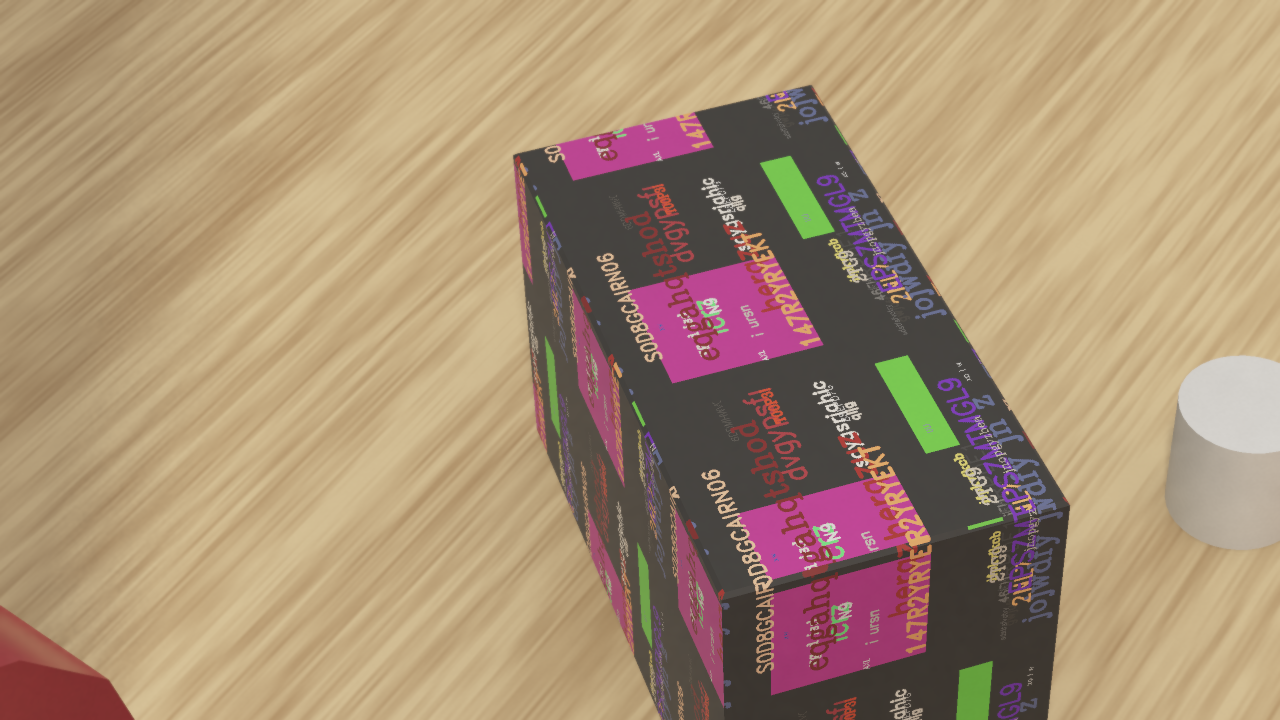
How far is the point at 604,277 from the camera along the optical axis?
1.657 ft

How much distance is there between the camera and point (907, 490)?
1.520ft

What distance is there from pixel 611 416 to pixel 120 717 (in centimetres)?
16.7

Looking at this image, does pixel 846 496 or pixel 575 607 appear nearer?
pixel 846 496

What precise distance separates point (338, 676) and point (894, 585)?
0.13 m

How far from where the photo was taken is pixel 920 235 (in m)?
0.63

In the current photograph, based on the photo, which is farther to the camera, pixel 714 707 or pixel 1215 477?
pixel 1215 477

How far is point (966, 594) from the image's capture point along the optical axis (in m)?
0.47

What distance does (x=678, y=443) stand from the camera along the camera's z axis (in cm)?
47.3

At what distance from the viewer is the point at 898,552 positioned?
454 mm

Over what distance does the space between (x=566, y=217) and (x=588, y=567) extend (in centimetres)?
8.0

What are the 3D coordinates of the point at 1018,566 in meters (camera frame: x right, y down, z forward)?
(0.065, 0.035, 0.467)

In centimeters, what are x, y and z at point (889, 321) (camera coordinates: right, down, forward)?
(4.5, -0.7, 49.4)

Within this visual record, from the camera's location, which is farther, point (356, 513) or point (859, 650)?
point (356, 513)

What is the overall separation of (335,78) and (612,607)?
0.19 meters

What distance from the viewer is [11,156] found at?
66.1cm

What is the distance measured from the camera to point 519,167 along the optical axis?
53.0 centimetres

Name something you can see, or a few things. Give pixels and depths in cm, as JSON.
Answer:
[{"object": "box", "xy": [781, 429], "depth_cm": 47.5}]
